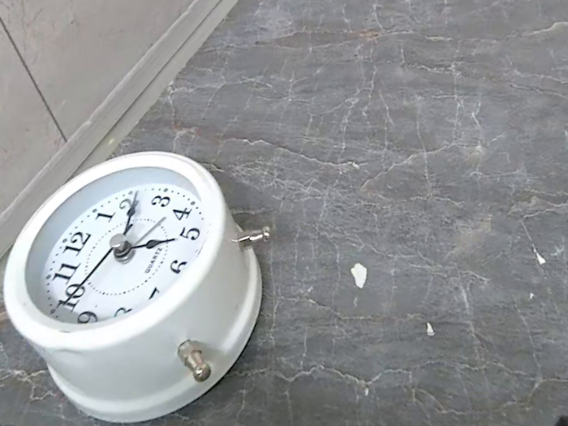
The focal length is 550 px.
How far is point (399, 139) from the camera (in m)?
0.270
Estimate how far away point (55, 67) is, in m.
0.361
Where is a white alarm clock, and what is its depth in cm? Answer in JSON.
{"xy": [131, 269], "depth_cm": 19.4}
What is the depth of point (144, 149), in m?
0.292
